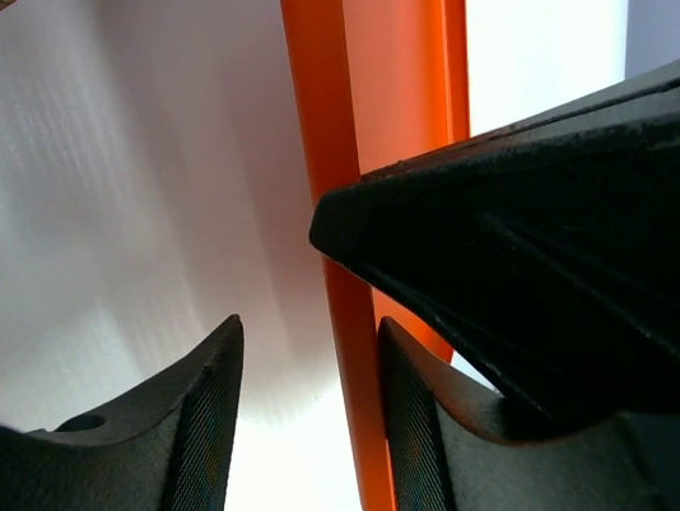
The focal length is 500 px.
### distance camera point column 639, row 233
6.9 cm

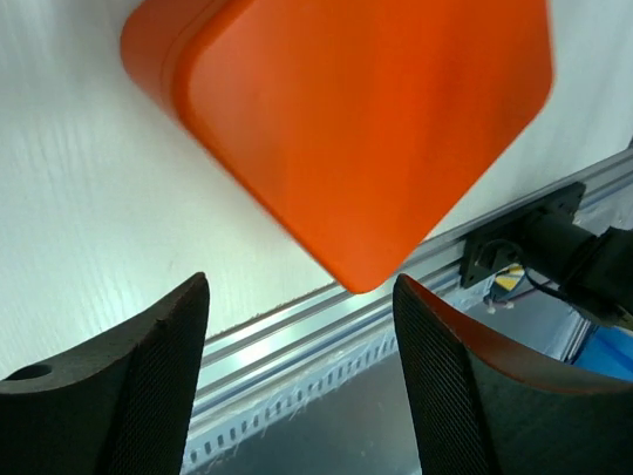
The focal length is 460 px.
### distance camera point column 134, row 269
24.7 cm

